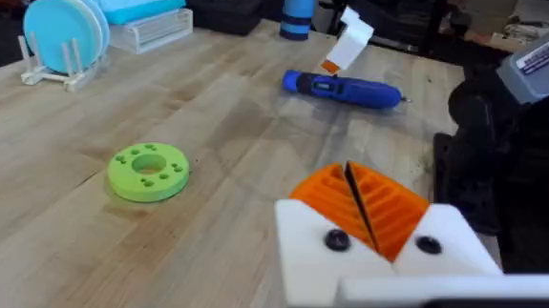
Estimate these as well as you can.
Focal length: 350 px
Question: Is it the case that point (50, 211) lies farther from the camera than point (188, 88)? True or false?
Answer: False.

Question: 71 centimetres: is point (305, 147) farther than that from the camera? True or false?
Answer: False.

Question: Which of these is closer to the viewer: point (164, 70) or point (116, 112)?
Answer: Point (116, 112).

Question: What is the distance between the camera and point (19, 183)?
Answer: Approximately 36.9 centimetres.

